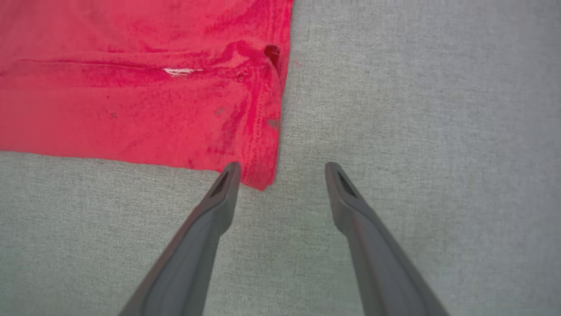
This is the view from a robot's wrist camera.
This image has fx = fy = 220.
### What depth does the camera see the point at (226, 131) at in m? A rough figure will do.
Depth: 0.15 m.

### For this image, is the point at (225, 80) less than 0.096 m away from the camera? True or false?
false

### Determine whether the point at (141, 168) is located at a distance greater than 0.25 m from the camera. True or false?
false

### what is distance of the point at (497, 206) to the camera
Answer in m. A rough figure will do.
It's roughly 0.15 m from the lens.

